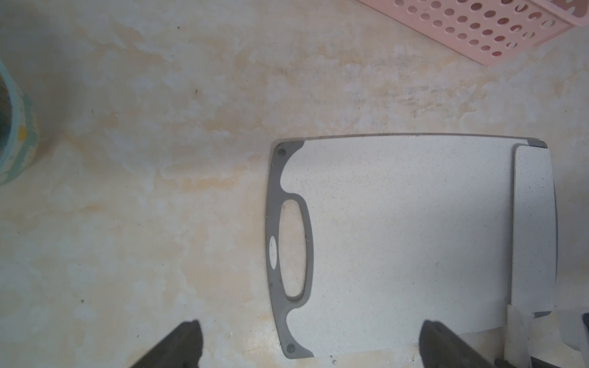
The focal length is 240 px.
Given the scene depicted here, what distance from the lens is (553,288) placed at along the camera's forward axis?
0.906 feet

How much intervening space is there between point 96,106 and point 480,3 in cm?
33.6

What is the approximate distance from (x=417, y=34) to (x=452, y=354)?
0.284 metres

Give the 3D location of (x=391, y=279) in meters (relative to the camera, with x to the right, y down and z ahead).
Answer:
(0.101, 0.093, 0.241)

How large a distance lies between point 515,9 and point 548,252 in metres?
0.262

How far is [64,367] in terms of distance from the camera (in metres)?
0.195

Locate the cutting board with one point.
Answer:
(396,227)

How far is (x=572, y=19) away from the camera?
182 mm

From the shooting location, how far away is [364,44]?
243 mm

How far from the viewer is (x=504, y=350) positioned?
26.0 cm

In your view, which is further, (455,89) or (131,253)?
(455,89)

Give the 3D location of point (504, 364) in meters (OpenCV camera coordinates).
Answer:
(0.230, 0.185, 0.247)

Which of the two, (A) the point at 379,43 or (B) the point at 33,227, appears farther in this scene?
(A) the point at 379,43

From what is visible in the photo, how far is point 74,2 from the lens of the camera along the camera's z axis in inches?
8.00

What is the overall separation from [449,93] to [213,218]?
27.8 cm

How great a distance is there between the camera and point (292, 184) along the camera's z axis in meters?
0.227

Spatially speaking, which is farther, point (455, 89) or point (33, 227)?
point (455, 89)

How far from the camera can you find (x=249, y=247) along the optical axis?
0.221 m
